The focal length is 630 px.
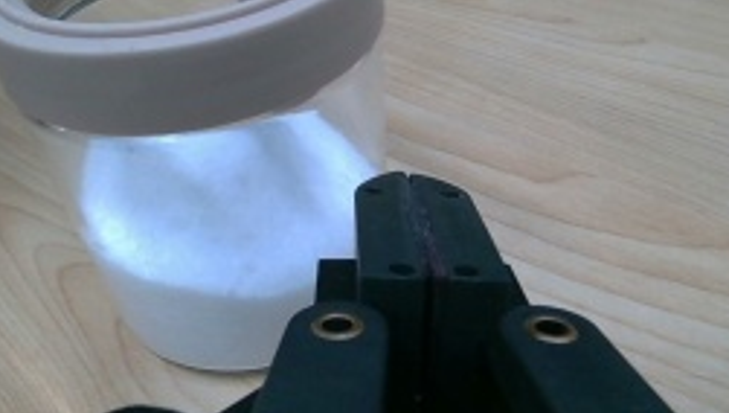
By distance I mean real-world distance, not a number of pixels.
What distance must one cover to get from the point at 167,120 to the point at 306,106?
2.5 cm

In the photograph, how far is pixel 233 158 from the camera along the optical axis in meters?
0.114

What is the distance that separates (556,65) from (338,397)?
0.224 metres

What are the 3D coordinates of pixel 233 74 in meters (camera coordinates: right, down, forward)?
(-0.021, -0.021, 0.101)

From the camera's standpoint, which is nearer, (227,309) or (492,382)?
(492,382)

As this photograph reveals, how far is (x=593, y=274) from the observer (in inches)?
6.95

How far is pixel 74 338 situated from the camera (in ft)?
0.556

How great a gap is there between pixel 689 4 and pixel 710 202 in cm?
13.6

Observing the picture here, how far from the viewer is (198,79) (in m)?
0.099

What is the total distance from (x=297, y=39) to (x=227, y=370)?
9.0 cm

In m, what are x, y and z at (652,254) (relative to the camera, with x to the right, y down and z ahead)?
(0.082, 0.014, 0.181)

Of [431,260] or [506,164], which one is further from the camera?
[506,164]

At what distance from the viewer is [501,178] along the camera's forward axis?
0.684 ft

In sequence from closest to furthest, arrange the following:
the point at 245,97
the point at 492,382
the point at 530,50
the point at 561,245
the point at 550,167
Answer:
1. the point at 492,382
2. the point at 245,97
3. the point at 561,245
4. the point at 550,167
5. the point at 530,50

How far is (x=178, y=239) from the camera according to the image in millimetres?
126

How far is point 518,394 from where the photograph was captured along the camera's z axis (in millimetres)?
68

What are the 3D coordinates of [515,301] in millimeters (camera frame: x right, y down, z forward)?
(19, 12, 82)

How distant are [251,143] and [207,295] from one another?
41 millimetres

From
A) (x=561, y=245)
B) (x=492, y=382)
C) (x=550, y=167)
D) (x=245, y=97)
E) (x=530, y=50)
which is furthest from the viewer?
(x=530, y=50)

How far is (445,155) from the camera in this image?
0.716 ft

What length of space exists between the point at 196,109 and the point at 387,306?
4.7cm

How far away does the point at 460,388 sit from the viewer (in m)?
0.081

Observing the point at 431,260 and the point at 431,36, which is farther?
the point at 431,36
